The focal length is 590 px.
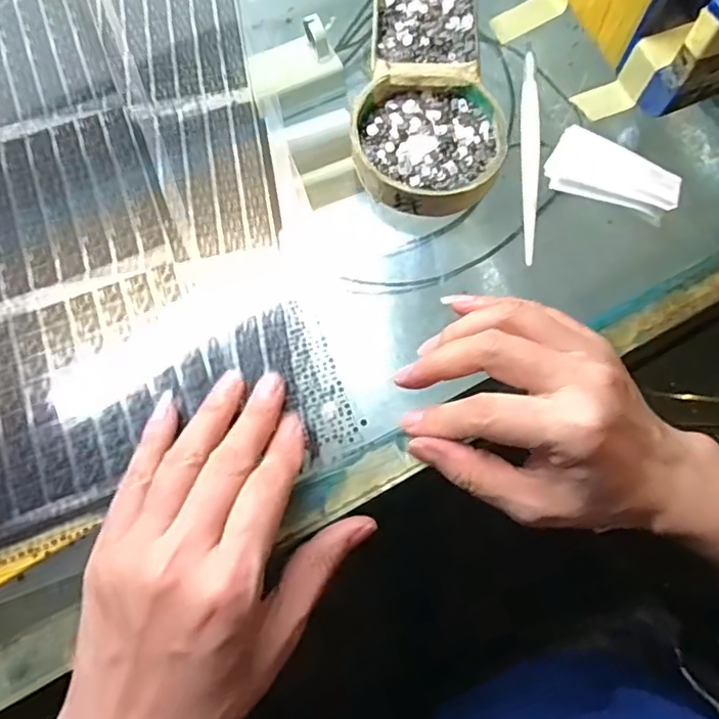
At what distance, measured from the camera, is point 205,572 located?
22.6 cm

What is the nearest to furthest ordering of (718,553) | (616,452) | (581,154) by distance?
(616,452) < (718,553) < (581,154)

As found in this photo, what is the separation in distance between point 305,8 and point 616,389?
20.36 inches

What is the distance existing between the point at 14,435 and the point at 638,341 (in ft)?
1.19

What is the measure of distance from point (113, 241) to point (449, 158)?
18.2cm

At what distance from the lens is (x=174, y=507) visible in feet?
0.80

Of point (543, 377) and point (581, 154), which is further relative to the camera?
point (581, 154)

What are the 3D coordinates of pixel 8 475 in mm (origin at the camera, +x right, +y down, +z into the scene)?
(-202, 64, 370)

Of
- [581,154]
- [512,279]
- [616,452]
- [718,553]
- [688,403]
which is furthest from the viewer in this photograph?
[688,403]

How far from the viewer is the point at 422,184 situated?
304 millimetres

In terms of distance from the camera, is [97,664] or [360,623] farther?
[360,623]

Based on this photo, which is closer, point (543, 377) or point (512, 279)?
point (543, 377)

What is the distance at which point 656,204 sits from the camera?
0.29 m

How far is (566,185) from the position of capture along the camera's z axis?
30.6 centimetres

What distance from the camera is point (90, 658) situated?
0.786 ft

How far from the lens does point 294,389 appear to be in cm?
28.9

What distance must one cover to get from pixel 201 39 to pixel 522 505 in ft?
1.04

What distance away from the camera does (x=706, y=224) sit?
490 mm

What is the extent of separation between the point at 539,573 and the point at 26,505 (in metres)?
0.36

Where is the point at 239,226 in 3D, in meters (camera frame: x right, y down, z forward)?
(-0.062, -0.072, 0.314)

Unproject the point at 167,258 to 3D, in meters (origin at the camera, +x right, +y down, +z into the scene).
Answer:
(-0.097, -0.054, 0.310)

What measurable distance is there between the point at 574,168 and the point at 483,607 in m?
0.34

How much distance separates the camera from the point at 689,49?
0.27 metres
